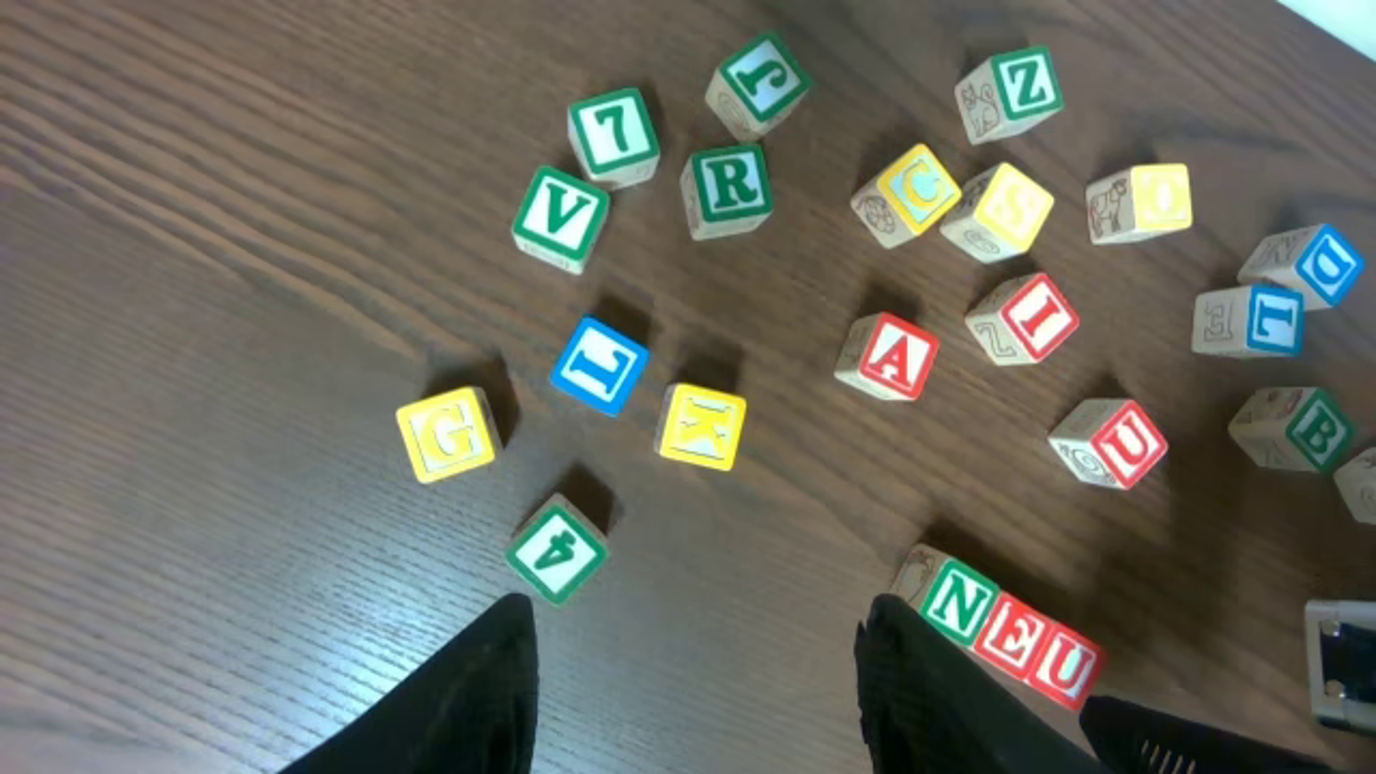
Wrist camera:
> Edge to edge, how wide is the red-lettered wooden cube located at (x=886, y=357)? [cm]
Approximately 3.6 cm.
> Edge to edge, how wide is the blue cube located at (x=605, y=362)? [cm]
Approximately 3.0 cm.
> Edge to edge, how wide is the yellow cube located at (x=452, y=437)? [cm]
Approximately 3.3 cm.
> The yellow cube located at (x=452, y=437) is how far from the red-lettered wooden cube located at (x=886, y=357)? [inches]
Approximately 7.0 in.
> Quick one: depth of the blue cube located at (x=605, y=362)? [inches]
Approximately 10.8 in.
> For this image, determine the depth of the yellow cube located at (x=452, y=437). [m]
Approximately 0.264 m.
